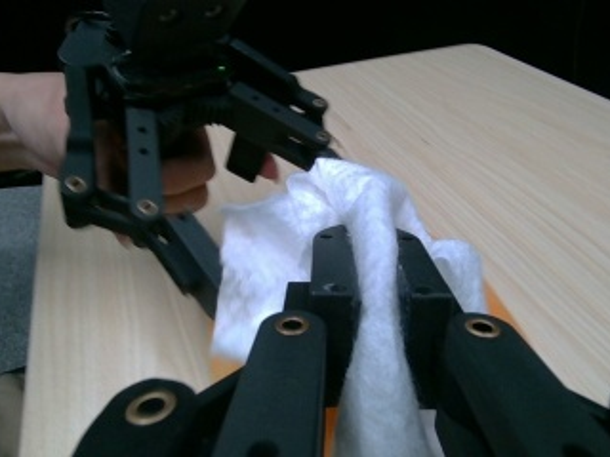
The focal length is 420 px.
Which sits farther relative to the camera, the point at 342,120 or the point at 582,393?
the point at 342,120

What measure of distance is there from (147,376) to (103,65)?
156 mm

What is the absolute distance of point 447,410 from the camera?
0.215 ft

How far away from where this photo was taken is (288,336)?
0.217 ft

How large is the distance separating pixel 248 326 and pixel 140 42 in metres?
0.12

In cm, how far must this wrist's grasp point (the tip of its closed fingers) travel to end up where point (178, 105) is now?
11.0

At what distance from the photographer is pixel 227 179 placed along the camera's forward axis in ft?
1.20

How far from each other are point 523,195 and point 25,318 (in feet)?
3.87

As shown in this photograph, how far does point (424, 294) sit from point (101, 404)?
204 mm

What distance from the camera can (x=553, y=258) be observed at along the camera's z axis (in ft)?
0.93

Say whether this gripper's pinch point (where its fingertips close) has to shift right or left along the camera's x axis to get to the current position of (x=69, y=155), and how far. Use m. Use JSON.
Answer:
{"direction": "left", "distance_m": 0.094}

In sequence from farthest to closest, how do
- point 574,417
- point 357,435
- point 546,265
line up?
point 546,265, point 357,435, point 574,417

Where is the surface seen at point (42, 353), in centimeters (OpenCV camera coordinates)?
(-14.8, 7.1, 23.9)

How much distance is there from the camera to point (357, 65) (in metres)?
0.57

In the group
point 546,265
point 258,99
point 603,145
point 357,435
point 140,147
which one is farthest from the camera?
point 603,145

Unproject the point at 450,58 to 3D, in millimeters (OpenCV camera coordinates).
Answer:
(211, -247, 589)

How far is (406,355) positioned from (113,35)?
0.17m

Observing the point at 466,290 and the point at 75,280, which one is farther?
the point at 75,280

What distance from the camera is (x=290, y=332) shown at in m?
0.07

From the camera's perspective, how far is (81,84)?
0.16 meters

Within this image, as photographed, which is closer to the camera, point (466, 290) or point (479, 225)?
point (466, 290)

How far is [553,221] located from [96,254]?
341 mm

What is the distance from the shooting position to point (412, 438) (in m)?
0.07

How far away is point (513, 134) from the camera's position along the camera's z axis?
416 millimetres

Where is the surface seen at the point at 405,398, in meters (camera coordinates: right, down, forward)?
(0.017, 0.030, 0.071)

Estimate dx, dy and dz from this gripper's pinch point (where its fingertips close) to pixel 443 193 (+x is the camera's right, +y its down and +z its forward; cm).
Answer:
(10.3, -3.6, 23.1)

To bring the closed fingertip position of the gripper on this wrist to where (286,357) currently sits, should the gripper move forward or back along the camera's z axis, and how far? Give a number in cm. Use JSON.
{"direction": "back", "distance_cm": 5.1}
